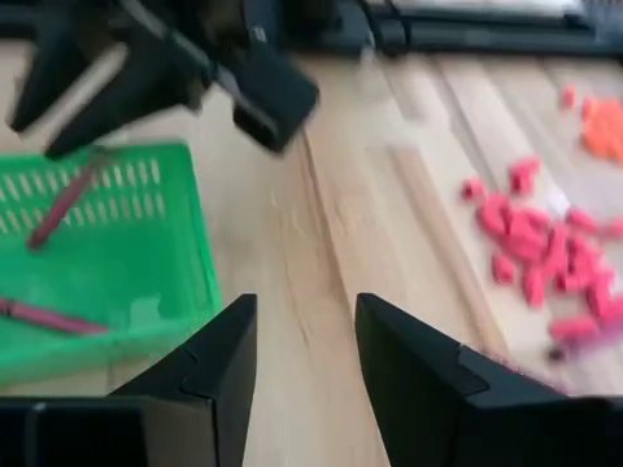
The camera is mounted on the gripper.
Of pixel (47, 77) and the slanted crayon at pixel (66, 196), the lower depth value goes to pixel (47, 77).
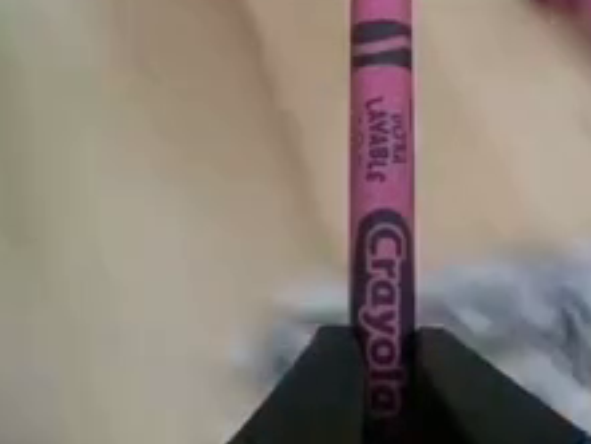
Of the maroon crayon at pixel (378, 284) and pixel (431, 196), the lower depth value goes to the maroon crayon at pixel (378, 284).
